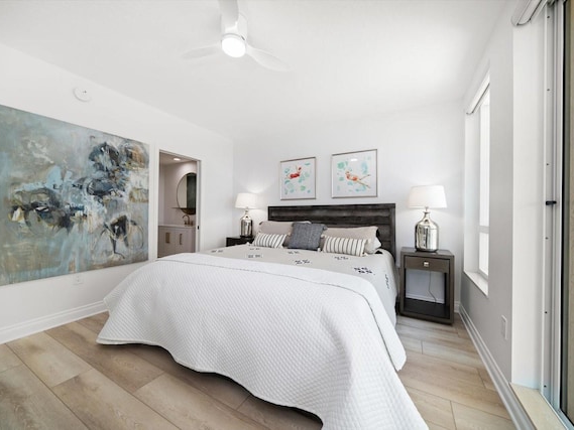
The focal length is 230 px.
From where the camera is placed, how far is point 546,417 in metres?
1.03

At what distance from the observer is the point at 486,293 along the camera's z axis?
1728 millimetres

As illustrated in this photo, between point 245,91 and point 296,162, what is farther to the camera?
point 296,162

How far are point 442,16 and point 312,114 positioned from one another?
69.8 inches

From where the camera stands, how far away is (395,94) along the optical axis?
8.34 ft

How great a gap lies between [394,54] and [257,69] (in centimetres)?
122

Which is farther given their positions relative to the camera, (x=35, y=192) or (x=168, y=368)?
(x=35, y=192)

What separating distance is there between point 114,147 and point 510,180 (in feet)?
11.9

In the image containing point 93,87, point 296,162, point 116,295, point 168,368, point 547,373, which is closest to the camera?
point 547,373

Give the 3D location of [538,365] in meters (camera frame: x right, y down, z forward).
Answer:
(1.37, 0.82, 1.20)

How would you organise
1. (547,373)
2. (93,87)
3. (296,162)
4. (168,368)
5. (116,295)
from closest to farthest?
(547,373), (168,368), (116,295), (93,87), (296,162)

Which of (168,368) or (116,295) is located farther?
(116,295)

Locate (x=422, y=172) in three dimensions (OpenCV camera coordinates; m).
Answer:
(1.68, -0.53, 2.78)

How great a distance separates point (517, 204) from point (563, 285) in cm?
45

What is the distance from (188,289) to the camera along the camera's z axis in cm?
162

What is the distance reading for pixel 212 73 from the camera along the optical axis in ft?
7.50

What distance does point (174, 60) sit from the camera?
7.05 feet

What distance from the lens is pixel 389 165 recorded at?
297 centimetres

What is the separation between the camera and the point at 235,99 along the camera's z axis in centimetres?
280

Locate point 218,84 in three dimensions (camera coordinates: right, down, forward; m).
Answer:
(-0.72, -1.39, 2.49)

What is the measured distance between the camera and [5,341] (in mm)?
2044

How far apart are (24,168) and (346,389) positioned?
10.0ft

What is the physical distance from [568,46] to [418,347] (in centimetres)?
211
